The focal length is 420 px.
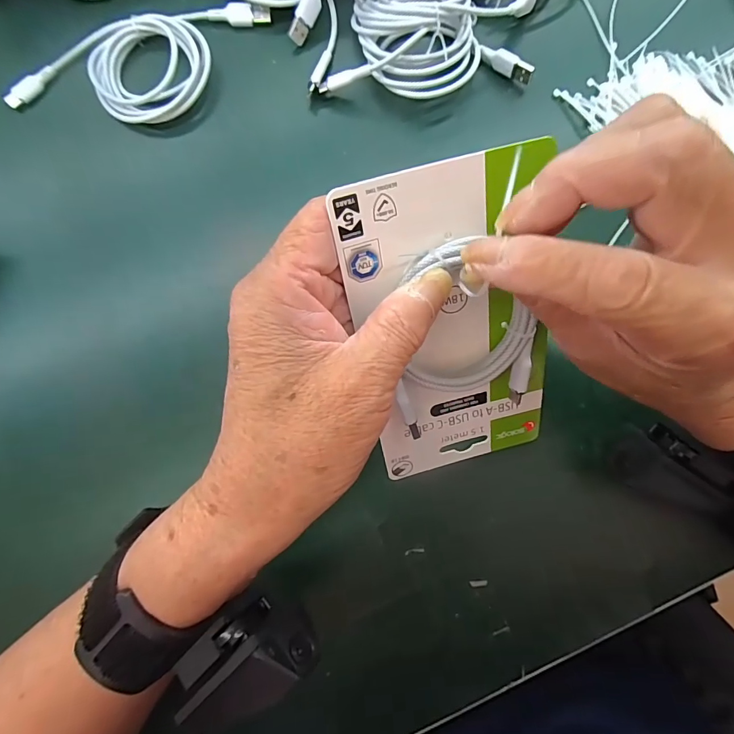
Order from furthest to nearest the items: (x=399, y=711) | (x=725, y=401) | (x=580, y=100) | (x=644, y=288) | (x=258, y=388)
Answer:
(x=580, y=100) → (x=399, y=711) → (x=725, y=401) → (x=258, y=388) → (x=644, y=288)

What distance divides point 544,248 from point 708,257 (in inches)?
1.82

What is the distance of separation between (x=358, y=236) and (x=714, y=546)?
293mm

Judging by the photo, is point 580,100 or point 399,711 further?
point 580,100

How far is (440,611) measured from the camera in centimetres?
26.2

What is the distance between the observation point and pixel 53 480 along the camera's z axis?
11.61 inches

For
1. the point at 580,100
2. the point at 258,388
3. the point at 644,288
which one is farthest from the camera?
the point at 580,100

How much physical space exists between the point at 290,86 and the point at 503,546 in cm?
36.0

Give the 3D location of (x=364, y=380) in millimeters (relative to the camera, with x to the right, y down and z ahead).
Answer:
(-1, 4, 153)

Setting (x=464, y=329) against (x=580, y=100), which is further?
(x=580, y=100)

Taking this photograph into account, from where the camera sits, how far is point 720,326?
0.116 meters

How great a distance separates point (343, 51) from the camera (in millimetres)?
314

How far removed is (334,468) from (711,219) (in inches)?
5.48

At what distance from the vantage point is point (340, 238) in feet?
0.563

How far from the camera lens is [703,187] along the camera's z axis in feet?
0.356

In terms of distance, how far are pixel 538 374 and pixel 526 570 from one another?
0.126 meters

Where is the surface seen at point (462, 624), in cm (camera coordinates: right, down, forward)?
(5.9, 15.6, 26.0)

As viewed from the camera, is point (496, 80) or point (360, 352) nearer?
point (360, 352)

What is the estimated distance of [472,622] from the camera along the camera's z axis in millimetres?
260

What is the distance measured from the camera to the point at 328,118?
0.317 metres

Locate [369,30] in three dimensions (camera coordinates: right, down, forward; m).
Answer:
(0.002, -0.245, 0.300)

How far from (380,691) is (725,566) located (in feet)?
0.736

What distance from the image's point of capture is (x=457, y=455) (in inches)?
10.60
